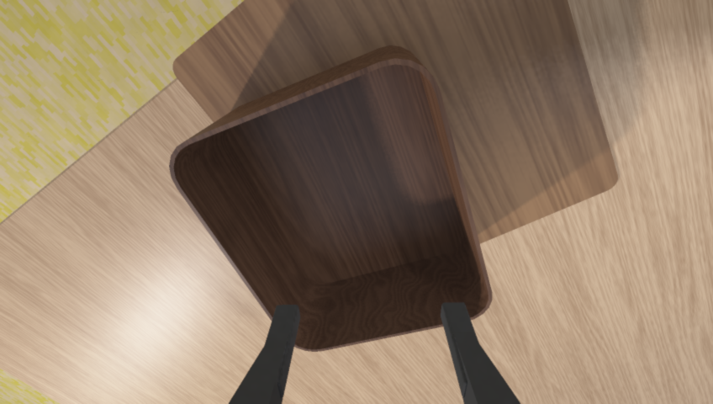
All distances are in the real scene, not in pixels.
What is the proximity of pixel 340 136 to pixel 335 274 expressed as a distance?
154 millimetres

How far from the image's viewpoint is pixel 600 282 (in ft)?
1.124

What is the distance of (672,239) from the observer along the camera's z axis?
0.312m

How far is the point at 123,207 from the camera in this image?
0.333 m

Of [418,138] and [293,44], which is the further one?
[418,138]

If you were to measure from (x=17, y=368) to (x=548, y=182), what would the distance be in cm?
74.8

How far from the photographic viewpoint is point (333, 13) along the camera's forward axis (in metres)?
0.236

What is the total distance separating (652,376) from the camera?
410 millimetres

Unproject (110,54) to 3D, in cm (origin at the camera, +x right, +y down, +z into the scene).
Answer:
(-66.4, -39.8, 88.9)

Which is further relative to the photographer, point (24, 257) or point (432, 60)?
point (24, 257)

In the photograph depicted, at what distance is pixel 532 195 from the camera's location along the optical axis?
297mm

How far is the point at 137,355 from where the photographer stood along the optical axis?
45.4 cm

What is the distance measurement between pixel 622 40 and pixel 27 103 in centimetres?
138.5

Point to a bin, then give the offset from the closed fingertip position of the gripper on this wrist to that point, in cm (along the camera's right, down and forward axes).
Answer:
(341, 201), offset (-1.9, -4.2, 18.1)

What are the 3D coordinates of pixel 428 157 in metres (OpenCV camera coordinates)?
(0.062, -0.038, 0.282)

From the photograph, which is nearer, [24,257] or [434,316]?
[434,316]

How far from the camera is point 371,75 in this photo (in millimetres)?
252

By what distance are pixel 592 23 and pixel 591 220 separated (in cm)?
17.0
